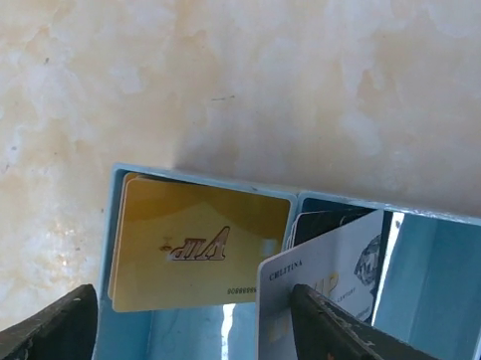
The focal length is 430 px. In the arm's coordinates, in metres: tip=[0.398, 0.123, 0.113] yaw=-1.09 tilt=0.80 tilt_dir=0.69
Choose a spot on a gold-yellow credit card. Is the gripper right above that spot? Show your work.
Gold-yellow credit card: at (200, 231)
Going straight down, the gripper lands at: (216, 271)
Gap right in the picture: about -0.005 m
Gap up in the picture: about 0.018 m
Picture right, in the arm's axes = (cos(yaw), sin(yaw)) = (cos(-1.09), sin(-1.09)) = (0.462, -0.887)
Picture up, in the arm's axes = (-sin(yaw), cos(yaw)) = (0.887, 0.462)
Move = gap right * picture right + gap up * picture up = -0.005 * (0.462, -0.887) + 0.018 * (0.887, 0.462) = (0.014, 0.013) m
Target = tip + move = (0.398, 0.123) + (0.014, 0.013) = (0.412, 0.136) m
Distance to move = sqrt(0.014^2 + 0.013^2) = 0.019 m
Lined up (within 0.02 m)? 0.019 < 0.02, so yes
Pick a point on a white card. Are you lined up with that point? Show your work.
White card: at (324, 265)
Going straight down, the gripper lands at: (216, 271)
Gap right in the picture: about 0.044 m
Gap up in the picture: about 0.010 m
Picture right, in the arm's axes = (cos(yaw), sin(yaw)) = (cos(-1.09), sin(-1.09)) = (0.462, -0.887)
Picture up, in the arm's axes = (-sin(yaw), cos(yaw)) = (0.887, 0.462)
Move = gap right * picture right + gap up * picture up = 0.044 * (0.462, -0.887) + 0.010 * (0.887, 0.462) = (0.029, -0.034) m
Target = tip + move = (0.398, 0.123) + (0.029, -0.034) = (0.427, 0.089) m
Distance to move = sqrt(0.029^2 + (-0.034)^2) = 0.045 m
Lined up (within 0.02 m)? 0.045 >= 0.02, so no
